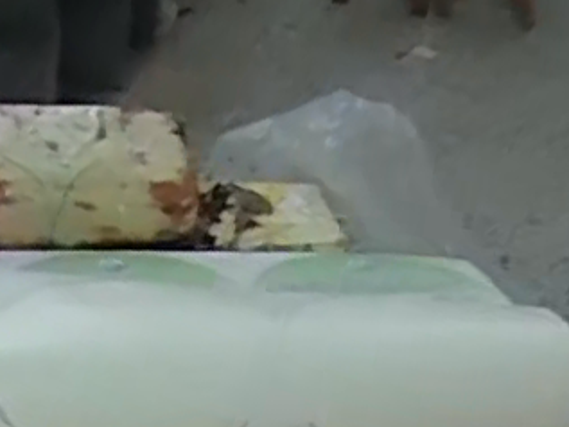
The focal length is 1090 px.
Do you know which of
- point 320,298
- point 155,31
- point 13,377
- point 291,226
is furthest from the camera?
point 155,31

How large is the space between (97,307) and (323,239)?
0.22m

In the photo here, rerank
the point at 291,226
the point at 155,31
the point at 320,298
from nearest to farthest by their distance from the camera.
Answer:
the point at 320,298 → the point at 291,226 → the point at 155,31

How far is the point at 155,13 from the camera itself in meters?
2.67

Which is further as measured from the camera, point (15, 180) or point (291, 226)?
point (291, 226)

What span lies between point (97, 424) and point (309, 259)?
0.21m

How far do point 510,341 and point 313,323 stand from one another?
0.11 metres

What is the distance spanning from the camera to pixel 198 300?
0.63 m

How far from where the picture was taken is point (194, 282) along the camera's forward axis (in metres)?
0.65

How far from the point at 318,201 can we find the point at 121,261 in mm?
202

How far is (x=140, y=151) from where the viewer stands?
747 mm

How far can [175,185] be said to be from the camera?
73.3 cm

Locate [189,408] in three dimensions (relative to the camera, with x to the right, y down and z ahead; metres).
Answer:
(-0.051, 0.103, 0.578)

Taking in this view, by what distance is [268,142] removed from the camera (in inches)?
37.33

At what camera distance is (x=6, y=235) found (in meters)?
0.70

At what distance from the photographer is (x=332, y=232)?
0.81 meters

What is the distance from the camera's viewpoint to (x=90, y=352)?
23.29 inches

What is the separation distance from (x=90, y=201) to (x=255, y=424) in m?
0.21

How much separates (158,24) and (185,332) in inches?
82.99

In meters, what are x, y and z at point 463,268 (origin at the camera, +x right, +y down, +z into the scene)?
(0.120, 0.037, 0.733)

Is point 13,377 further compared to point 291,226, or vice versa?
point 291,226

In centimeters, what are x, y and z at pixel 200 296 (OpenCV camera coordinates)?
(-4.9, 4.9, 63.4)

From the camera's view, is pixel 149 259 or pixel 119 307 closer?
pixel 119 307
